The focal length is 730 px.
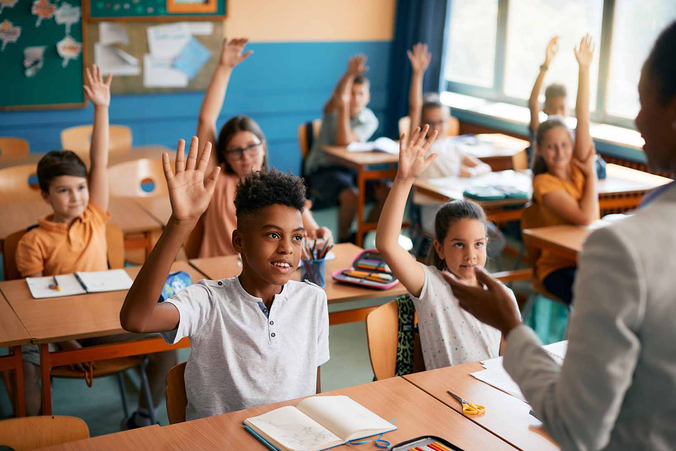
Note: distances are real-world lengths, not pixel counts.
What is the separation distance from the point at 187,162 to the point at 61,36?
4.63m

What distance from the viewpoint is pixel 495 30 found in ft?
21.0

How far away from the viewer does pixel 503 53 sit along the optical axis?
6.34m

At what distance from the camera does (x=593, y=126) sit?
5535 millimetres

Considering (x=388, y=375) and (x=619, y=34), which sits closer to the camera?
(x=388, y=375)

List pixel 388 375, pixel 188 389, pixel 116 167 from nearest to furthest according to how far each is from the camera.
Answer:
pixel 188 389 → pixel 388 375 → pixel 116 167

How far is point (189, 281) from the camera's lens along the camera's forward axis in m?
2.50

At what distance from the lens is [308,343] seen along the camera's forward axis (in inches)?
73.2

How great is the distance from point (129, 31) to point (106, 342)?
153 inches

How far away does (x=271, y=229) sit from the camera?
71.0 inches

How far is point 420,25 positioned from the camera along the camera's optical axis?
671 cm

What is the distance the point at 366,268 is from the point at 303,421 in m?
1.21

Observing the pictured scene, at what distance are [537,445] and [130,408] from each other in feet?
6.34

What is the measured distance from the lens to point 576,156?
3.71m

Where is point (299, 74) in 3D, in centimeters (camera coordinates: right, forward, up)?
(-35, 671, 138)

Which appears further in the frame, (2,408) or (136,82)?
(136,82)

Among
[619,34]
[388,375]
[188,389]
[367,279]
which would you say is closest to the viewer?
[188,389]

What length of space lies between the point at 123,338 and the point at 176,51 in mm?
3993

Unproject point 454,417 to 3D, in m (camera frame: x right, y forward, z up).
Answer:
(0.26, 1.62, -0.43)

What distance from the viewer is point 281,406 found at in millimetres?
1632

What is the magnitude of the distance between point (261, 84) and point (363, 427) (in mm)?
5359

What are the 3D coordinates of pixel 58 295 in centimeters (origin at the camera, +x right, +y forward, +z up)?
(-92, 242, -23)
